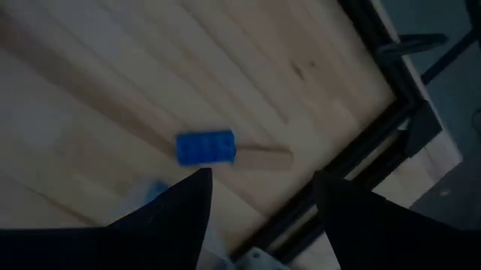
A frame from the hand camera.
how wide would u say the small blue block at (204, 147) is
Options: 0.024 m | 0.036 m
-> 0.036 m
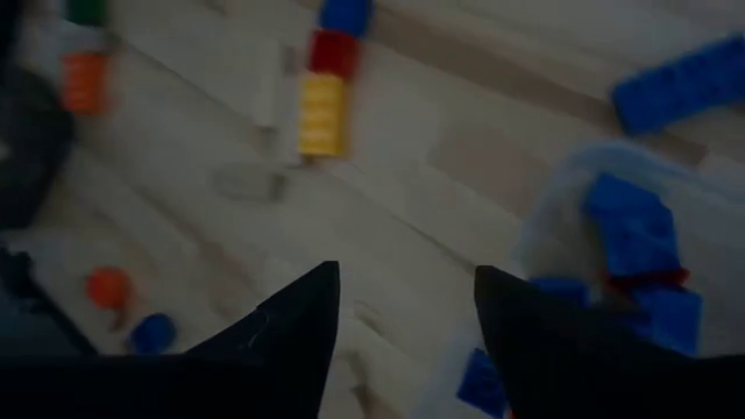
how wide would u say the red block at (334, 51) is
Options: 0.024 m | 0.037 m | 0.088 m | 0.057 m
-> 0.037 m
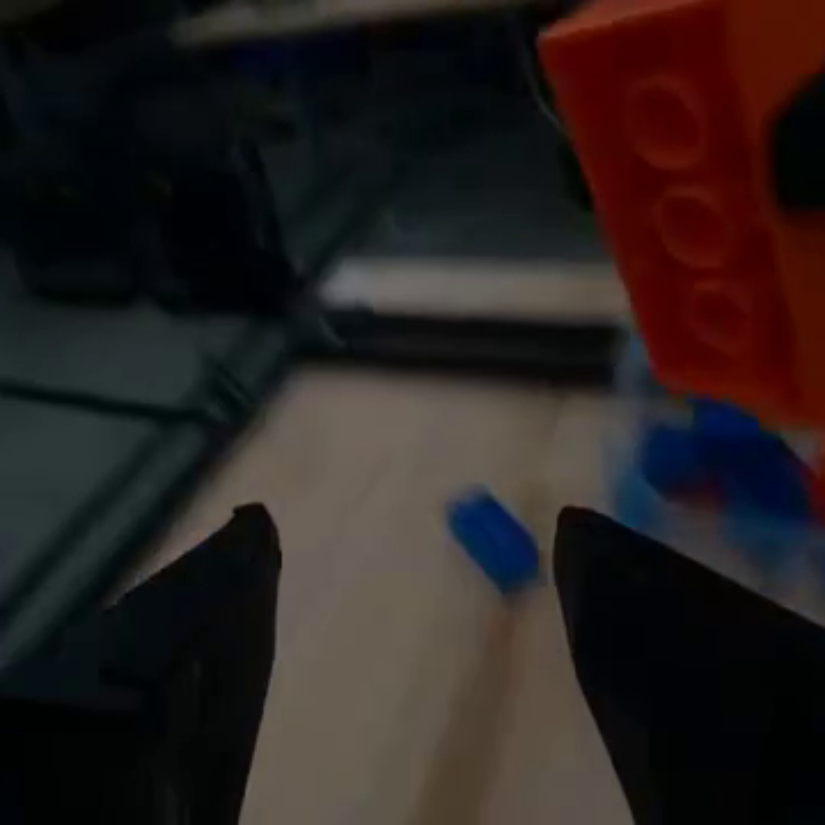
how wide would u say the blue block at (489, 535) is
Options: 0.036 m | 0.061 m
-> 0.036 m
